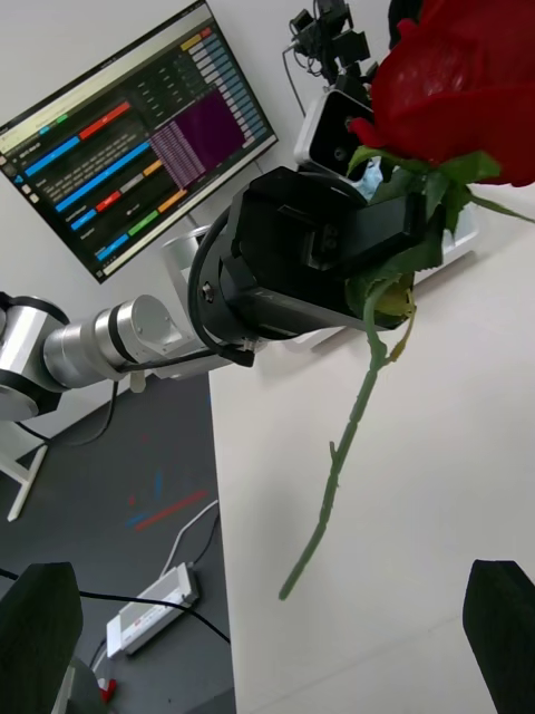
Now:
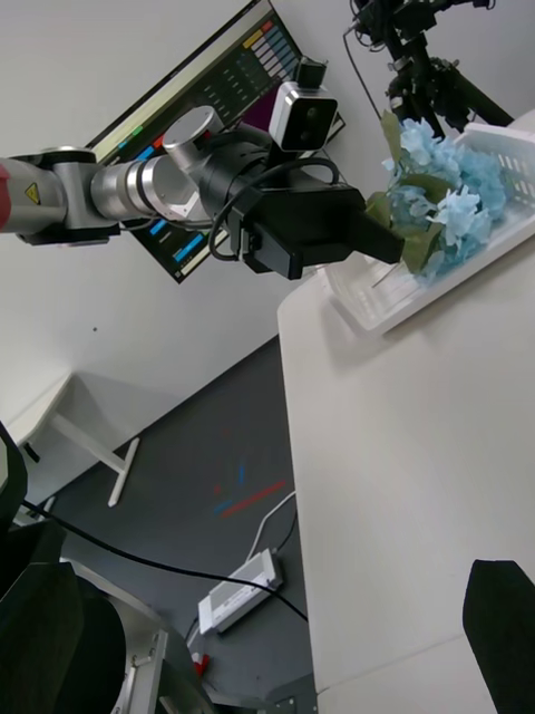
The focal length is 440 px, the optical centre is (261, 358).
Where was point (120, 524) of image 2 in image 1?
[21, 541]
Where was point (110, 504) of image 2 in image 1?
[10, 519]
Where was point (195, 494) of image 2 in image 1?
[107, 507]
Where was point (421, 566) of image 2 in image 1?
[348, 581]
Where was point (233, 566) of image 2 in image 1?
[145, 583]
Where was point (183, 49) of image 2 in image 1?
[116, 41]
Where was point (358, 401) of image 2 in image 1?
[286, 413]
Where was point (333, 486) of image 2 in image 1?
[260, 500]
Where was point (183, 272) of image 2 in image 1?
[105, 272]
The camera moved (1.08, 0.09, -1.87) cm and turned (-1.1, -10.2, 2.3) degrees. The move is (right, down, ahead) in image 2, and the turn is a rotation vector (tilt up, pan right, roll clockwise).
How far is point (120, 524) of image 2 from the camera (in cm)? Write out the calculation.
Same point in image 1: (21, 541)
Lens distortion: small
Without the rotation = (21, 541) rotated by (1.1, 10.2, -2.3) degrees = (122, 525)
Disparity in x = 122 - 120 = 2 px, too small to triangulate
Depth: about 253.2 cm
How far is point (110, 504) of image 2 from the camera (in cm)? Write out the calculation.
Same point in image 1: (10, 519)
Lens distortion: small
Without the rotation = (10, 519) rotated by (1.1, 10.2, -2.3) degrees = (112, 505)
Disparity in x = 112 - 110 = 2 px, too small to triangulate
Depth: about 277.1 cm
